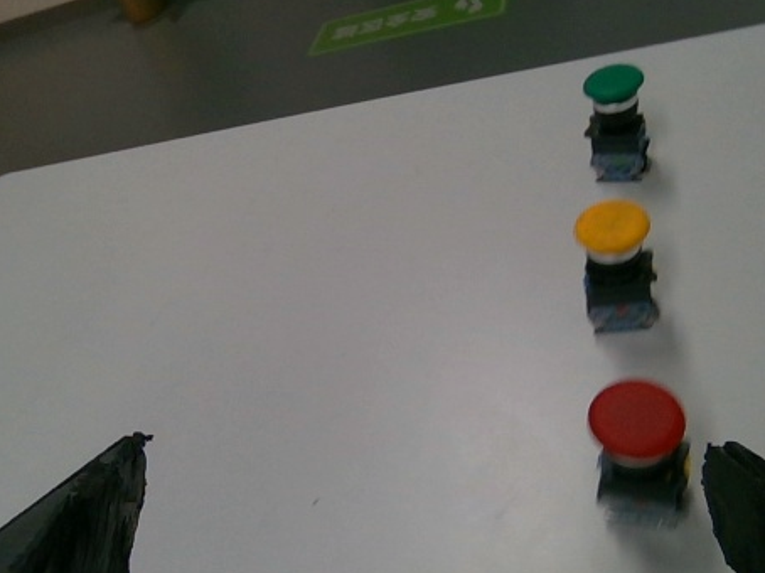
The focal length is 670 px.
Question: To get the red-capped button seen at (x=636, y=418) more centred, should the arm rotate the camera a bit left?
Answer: no

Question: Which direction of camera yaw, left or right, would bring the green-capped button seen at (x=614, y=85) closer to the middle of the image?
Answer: right

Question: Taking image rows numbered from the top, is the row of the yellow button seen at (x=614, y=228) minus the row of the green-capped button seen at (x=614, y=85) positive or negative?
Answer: positive

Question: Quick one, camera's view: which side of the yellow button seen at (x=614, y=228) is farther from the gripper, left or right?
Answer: right

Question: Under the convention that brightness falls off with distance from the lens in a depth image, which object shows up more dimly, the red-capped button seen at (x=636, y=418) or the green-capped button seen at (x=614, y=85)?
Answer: the green-capped button

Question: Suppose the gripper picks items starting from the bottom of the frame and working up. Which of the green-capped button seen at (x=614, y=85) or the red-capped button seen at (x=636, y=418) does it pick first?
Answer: the red-capped button

